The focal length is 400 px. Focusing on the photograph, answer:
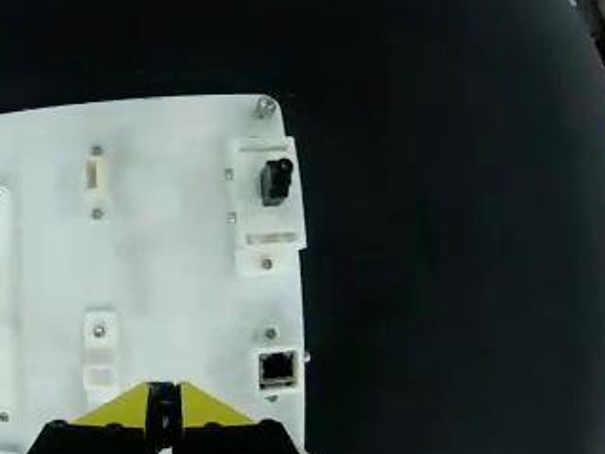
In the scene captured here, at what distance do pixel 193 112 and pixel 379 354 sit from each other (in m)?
0.155

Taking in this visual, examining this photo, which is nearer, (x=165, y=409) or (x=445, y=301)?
(x=165, y=409)

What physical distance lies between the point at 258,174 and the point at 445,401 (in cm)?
16.5

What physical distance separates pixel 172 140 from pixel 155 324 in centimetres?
8.8

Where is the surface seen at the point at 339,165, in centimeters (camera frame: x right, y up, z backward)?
(2.0, 3.2, -21.3)

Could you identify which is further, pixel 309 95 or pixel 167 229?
pixel 309 95

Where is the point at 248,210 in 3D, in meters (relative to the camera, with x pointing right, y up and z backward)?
(-0.022, 0.007, -0.167)

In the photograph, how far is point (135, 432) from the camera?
0.068 meters

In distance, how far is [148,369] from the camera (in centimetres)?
16.0

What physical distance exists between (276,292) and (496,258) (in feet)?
0.482

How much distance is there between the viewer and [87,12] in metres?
0.191

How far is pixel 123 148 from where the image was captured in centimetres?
17.6

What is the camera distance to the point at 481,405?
215mm

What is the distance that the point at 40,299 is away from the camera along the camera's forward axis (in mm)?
151

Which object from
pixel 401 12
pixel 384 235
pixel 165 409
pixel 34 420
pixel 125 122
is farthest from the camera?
pixel 401 12

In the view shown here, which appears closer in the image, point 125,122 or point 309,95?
point 125,122

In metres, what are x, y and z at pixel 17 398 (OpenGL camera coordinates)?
(-0.125, -0.081, -0.137)

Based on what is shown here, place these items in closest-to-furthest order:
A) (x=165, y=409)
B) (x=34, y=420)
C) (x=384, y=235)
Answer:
1. (x=165, y=409)
2. (x=34, y=420)
3. (x=384, y=235)

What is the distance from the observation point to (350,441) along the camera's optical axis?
18.8 cm

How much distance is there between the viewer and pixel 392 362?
0.201 meters

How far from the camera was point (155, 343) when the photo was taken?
0.536 feet

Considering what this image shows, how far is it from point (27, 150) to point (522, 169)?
1.023 ft

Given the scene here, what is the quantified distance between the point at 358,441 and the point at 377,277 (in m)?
0.087
